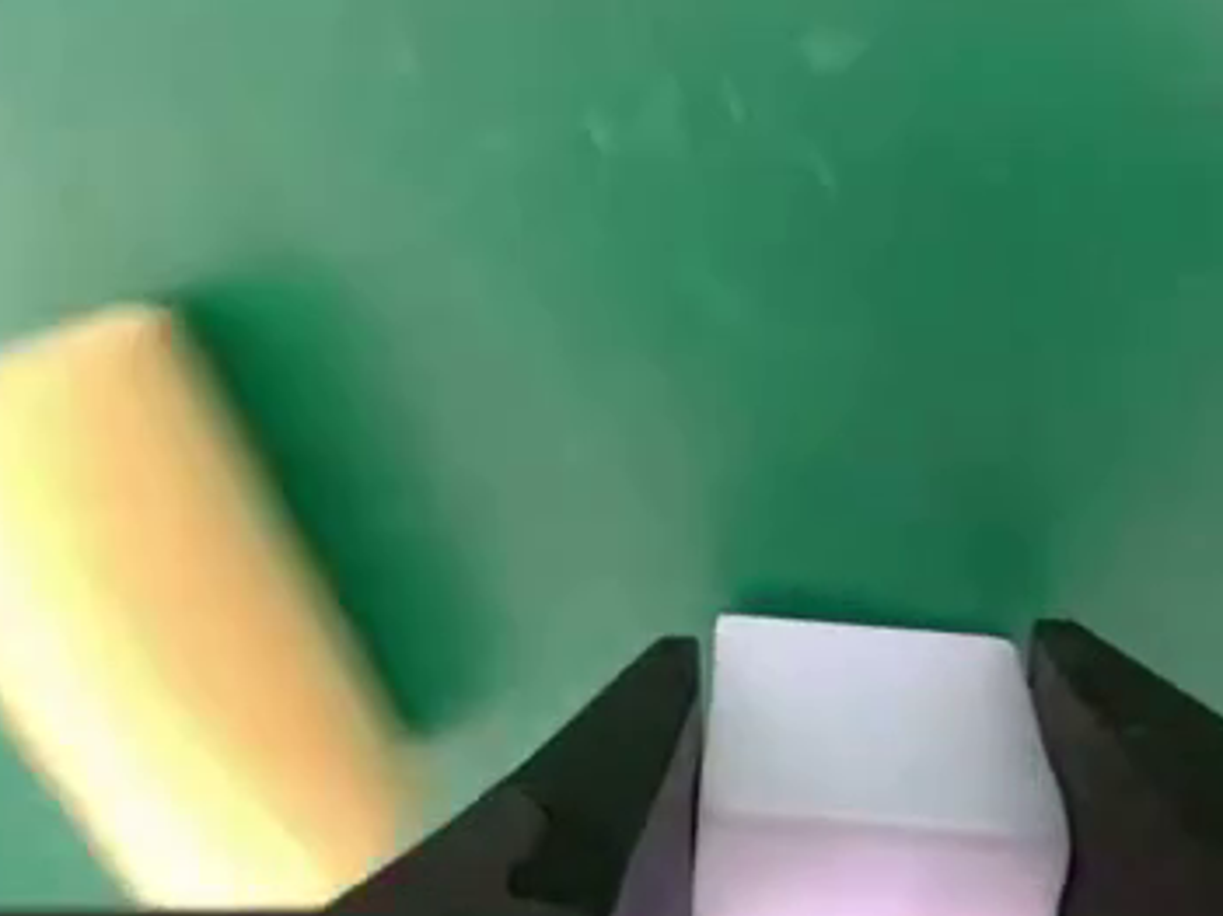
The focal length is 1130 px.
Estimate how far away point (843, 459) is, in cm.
11.5
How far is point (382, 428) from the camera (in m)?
0.125
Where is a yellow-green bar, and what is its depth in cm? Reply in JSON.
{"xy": [141, 599], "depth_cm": 10.3}
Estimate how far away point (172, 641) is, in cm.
10.5
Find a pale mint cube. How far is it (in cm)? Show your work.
Pixel: (871, 791)
Edge pixels: (700, 829), (1066, 859)
Apparent span = √((1066 - 700)² + (859 - 829)²) = 367 px
Actual span ≈ 2.8 cm
Distance = focal length · actual span / apparent span = 1130 · 2.8 / 367 = 8.6 cm
